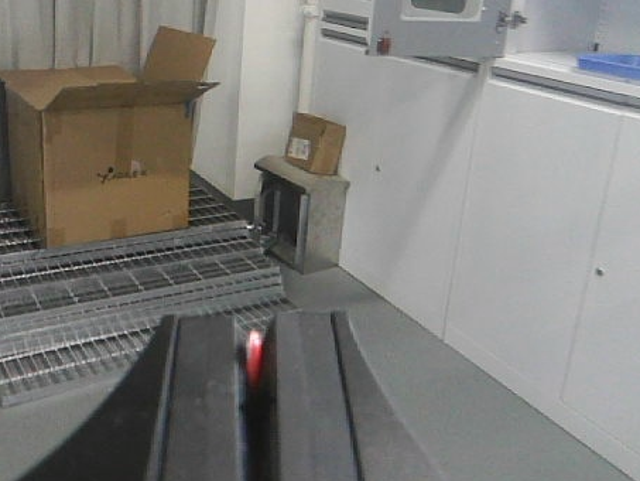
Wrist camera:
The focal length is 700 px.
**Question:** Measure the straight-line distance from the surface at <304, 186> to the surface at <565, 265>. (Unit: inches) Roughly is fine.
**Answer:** 38 in

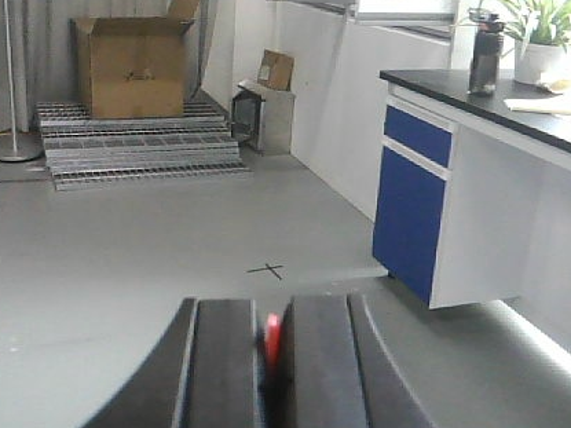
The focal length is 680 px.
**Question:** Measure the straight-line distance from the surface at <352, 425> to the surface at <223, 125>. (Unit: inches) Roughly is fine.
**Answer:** 143 in

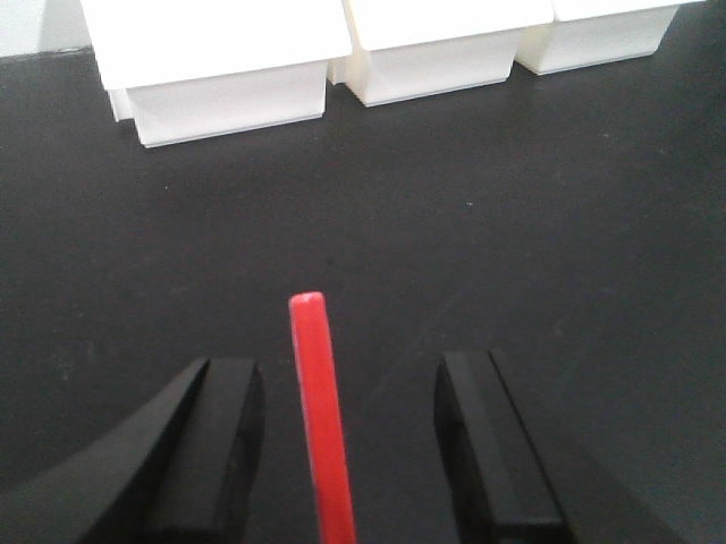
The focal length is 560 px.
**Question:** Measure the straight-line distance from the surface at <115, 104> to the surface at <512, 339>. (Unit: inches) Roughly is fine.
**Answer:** 12 in

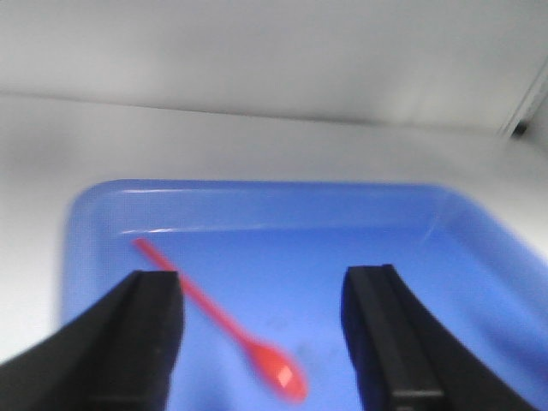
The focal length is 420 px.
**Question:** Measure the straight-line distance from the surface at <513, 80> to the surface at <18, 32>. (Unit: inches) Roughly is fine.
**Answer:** 24 in

